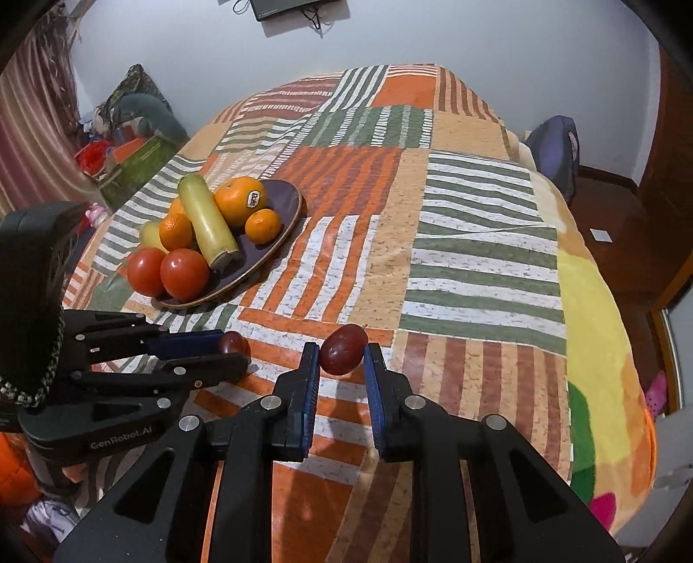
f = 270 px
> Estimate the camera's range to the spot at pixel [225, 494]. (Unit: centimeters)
about 4.2 centimeters
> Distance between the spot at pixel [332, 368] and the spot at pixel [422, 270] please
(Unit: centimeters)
about 11.3 centimeters
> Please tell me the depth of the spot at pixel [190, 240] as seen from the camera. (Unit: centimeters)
about 21.7 centimeters
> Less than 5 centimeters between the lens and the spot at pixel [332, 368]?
no
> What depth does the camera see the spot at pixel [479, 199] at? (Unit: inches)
about 9.0 inches
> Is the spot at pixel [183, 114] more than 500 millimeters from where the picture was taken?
yes
